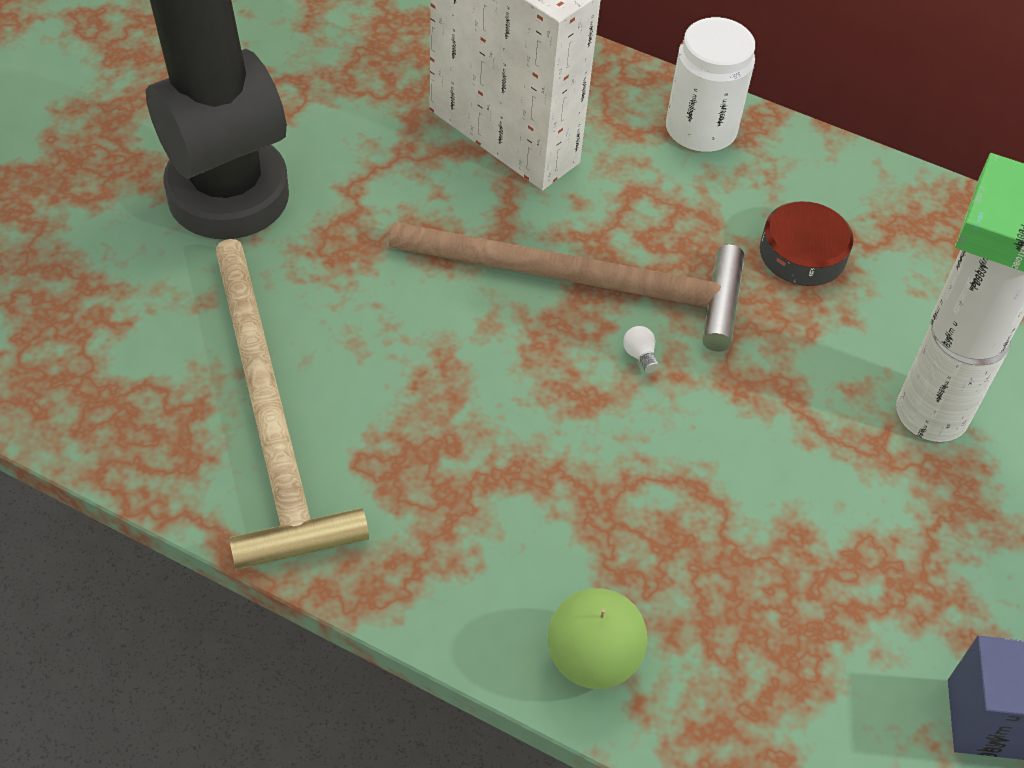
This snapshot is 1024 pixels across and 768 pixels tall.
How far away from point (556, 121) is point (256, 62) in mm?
285

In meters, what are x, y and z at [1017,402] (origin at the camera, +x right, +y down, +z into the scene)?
(0.460, 0.017, 1.332)

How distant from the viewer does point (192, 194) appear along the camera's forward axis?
4.539ft

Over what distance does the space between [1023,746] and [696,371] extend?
1.394 ft

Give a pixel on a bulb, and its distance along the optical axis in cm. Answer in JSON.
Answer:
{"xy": [641, 347], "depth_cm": 131.8}

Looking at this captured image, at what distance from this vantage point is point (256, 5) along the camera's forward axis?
63.03 inches

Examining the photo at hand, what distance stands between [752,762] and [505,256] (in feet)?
1.70

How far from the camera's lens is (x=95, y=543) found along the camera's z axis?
2165 mm

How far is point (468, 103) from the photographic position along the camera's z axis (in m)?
1.46

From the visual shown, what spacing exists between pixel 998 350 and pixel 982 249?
0.422 ft

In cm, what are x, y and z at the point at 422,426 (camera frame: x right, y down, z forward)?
(-7.8, 3.7, 128.3)

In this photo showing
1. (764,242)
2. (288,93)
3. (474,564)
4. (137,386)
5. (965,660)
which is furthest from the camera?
(288,93)

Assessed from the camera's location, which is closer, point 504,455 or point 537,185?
point 504,455

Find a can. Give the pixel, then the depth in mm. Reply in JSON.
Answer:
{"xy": [944, 391], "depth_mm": 1241}

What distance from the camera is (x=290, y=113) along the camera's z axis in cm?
150.4

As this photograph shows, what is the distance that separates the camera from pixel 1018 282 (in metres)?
1.12

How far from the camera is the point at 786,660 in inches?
45.95

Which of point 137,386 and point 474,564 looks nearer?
point 474,564

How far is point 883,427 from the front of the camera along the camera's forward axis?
4.291ft
